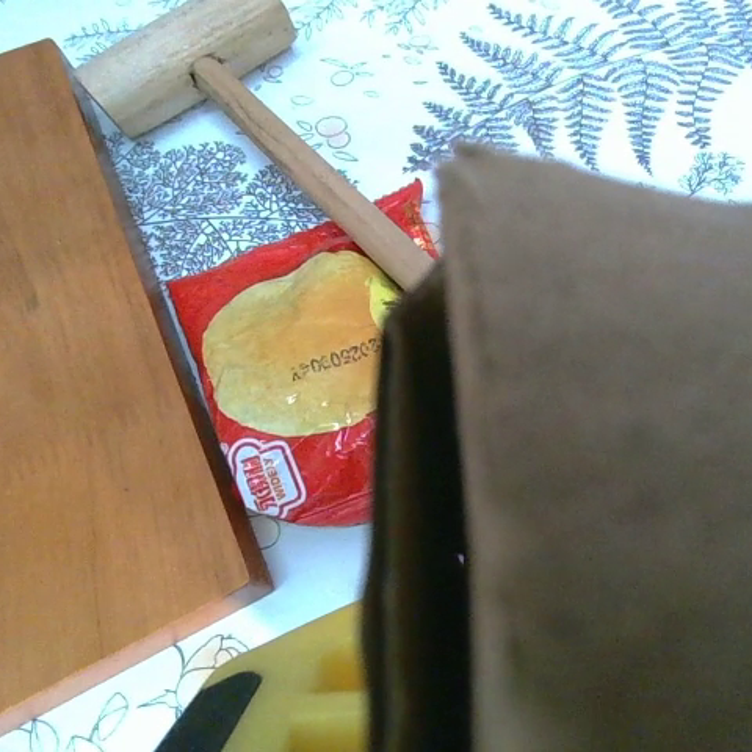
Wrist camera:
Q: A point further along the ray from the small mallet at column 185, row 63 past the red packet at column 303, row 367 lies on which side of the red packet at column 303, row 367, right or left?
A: right
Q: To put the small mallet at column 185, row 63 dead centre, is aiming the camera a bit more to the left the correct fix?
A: yes
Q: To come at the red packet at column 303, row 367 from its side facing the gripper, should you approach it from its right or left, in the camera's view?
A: right
